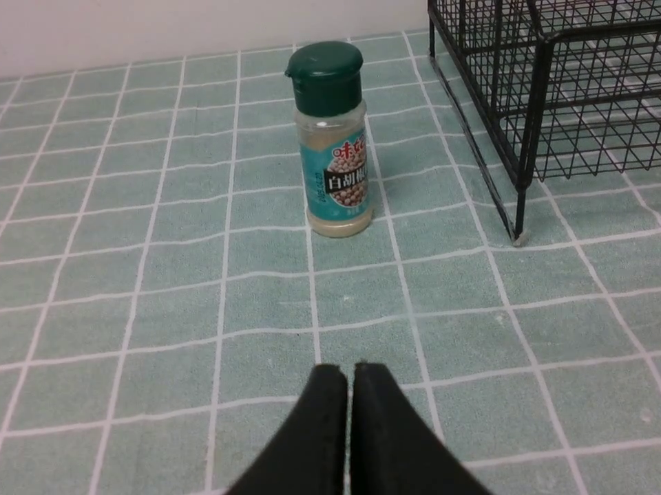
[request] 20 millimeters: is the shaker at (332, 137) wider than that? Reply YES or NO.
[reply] YES.
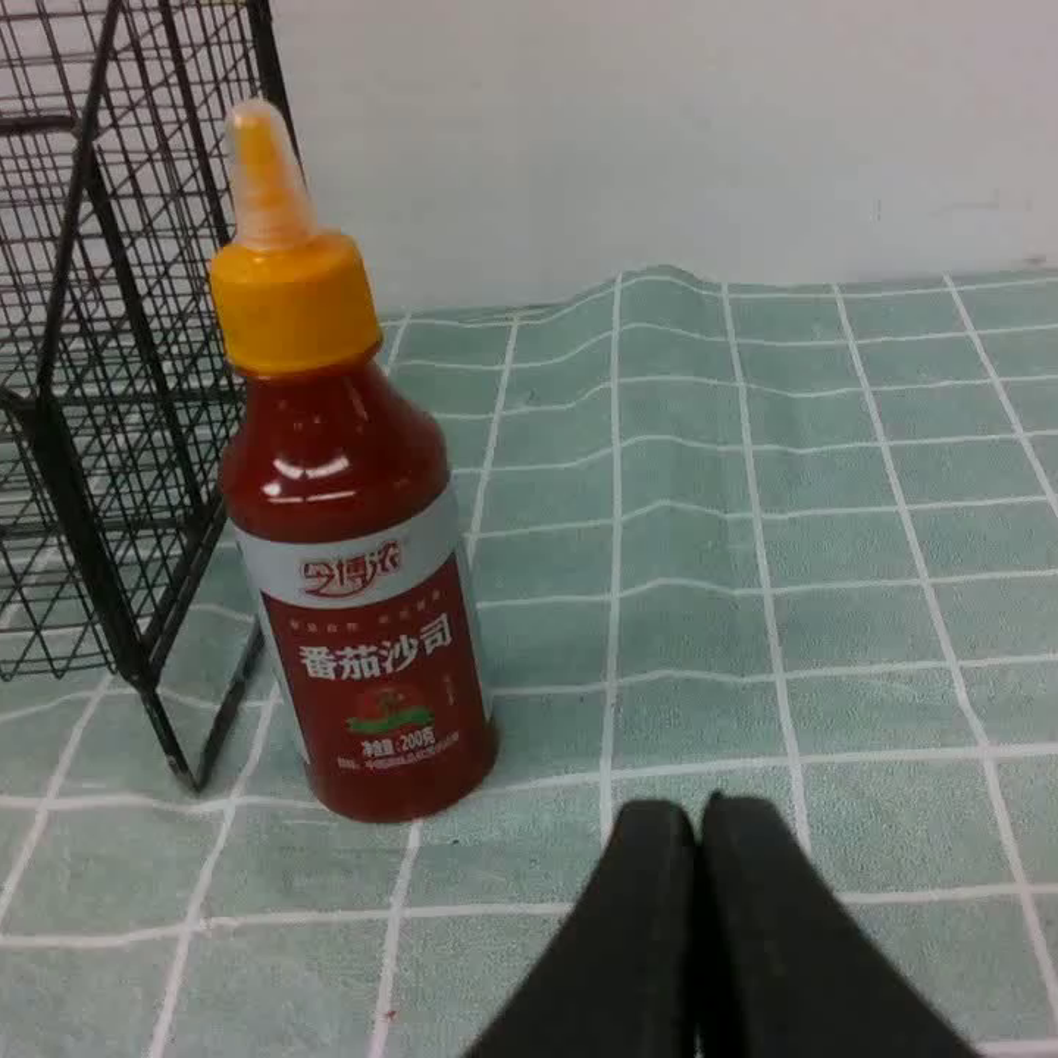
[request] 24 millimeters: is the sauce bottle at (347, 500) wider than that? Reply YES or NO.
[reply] YES.
